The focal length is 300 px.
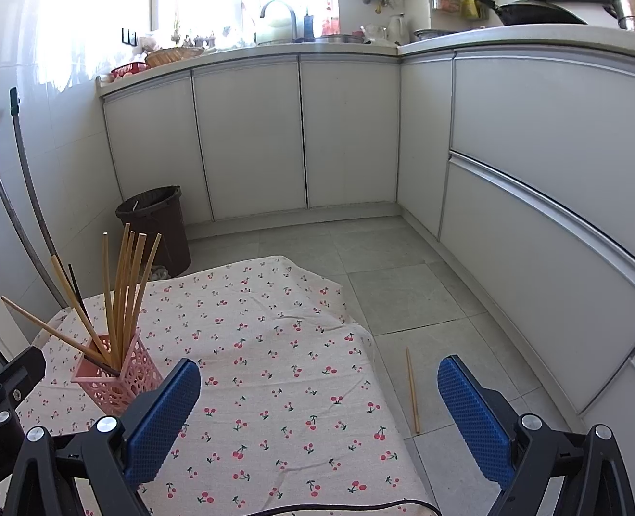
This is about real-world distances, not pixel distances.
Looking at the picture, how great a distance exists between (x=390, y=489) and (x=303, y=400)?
0.144m

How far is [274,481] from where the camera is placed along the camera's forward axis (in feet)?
0.748

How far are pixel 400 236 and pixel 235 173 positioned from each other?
722 mm

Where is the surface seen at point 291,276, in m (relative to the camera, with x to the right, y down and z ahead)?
(-0.046, 0.033, 0.525)

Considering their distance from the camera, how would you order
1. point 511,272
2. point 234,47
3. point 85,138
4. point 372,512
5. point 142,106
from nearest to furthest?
point 372,512
point 511,272
point 85,138
point 142,106
point 234,47

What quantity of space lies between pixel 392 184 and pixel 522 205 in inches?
29.37

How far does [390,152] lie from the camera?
1.174 m

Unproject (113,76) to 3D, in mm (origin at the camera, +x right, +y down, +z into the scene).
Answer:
(-859, -792, 855)

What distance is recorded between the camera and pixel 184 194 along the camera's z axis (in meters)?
1.127

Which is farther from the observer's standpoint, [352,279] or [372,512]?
[352,279]

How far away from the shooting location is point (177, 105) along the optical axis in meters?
0.936

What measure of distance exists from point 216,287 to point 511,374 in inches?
27.87

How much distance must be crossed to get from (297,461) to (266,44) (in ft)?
5.356

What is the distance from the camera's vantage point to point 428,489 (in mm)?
388

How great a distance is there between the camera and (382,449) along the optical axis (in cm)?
25.4

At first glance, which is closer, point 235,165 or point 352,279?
point 352,279

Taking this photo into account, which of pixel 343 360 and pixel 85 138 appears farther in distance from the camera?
pixel 85 138

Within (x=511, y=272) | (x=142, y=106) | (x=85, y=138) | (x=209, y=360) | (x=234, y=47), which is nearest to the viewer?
(x=209, y=360)

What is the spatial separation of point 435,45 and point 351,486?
1045 mm

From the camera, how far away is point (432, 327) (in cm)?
75.2

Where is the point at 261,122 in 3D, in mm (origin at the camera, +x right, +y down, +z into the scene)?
(-212, -517, 1037)

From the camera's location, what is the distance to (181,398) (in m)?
0.090

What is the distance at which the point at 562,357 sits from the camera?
1.453 feet
